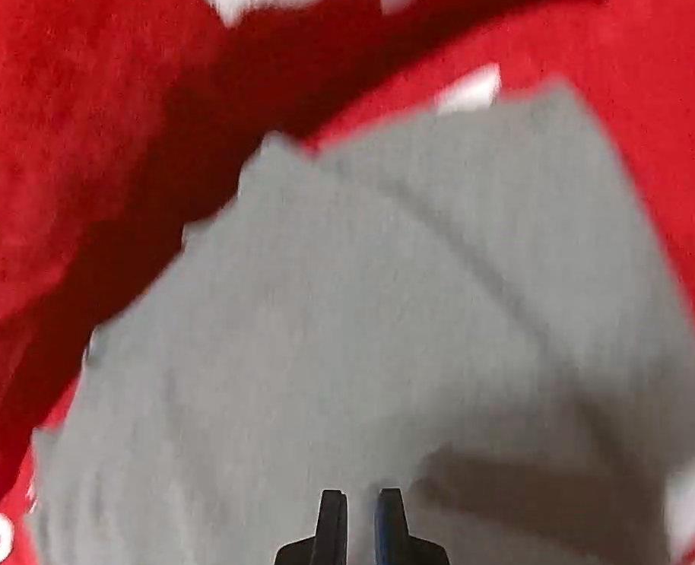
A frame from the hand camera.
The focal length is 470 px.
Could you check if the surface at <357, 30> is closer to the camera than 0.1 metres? no
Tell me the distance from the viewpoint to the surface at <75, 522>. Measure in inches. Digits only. 10.2
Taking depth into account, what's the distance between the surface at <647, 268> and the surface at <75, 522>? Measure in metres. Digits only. 0.369
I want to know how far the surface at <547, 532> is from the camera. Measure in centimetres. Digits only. 12.1
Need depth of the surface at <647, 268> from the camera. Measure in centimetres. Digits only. 14.7
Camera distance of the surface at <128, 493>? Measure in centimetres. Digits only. 23.1
